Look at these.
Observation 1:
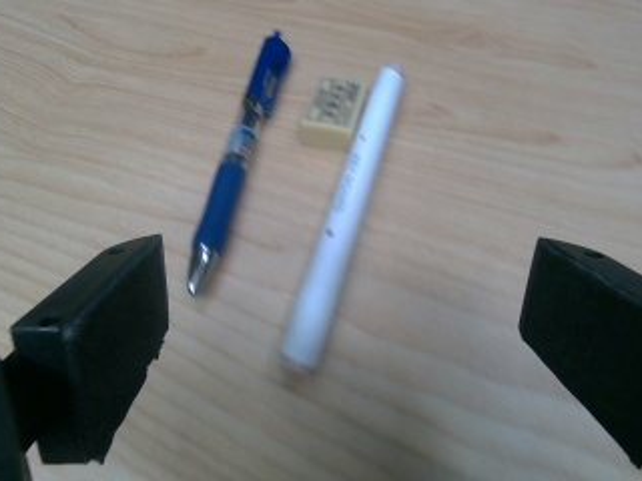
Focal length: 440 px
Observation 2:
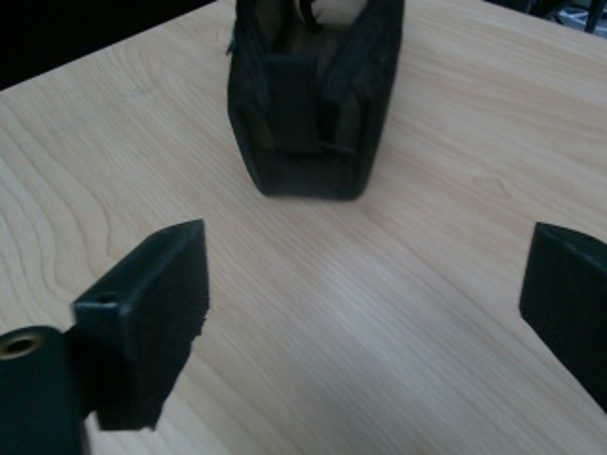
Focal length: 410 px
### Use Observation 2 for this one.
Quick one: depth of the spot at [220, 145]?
251 mm

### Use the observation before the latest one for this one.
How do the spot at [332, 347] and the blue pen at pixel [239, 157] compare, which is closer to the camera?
The spot at [332, 347]

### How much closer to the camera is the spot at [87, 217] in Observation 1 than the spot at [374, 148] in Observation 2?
29 mm

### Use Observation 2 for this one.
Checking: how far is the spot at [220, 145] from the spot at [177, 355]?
186 mm

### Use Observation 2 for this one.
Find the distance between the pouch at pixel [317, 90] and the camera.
157 mm

